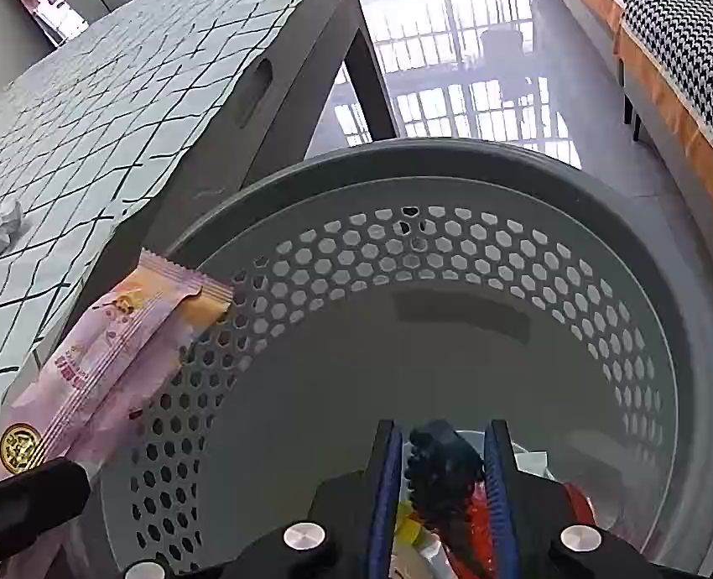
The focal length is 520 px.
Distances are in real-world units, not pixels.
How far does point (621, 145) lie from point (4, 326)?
147.2 cm

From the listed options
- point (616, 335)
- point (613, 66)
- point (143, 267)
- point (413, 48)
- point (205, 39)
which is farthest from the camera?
point (413, 48)

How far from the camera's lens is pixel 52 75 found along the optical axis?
71.9 cm

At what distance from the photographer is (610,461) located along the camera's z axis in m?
0.211

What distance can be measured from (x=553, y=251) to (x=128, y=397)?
0.188 meters

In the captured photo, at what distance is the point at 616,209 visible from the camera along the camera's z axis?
0.178 meters

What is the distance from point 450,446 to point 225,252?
0.610 ft

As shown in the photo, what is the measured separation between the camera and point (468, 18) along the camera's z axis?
7.100 ft

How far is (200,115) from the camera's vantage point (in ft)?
0.997

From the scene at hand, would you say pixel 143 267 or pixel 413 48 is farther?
pixel 413 48

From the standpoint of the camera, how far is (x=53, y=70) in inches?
29.99

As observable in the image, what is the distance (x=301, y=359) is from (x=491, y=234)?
0.477 ft

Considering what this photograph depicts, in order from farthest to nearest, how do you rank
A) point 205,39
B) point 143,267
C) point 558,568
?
point 205,39 → point 143,267 → point 558,568

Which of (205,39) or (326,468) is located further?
(205,39)

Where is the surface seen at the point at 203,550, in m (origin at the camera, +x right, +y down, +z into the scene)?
(-0.085, 0.133, 0.237)

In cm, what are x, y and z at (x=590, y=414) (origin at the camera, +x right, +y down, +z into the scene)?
(11.9, 6.4, 23.9)

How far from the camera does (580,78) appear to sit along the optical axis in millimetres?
1578

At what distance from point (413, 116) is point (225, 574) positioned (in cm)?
174.8

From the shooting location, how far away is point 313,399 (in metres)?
0.341

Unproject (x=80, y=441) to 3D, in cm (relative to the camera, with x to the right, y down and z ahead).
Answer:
(-8.6, 4.4, 13.6)

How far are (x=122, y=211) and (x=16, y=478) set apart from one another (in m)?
0.165

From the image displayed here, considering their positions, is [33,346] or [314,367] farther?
[314,367]

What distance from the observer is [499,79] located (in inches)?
67.20
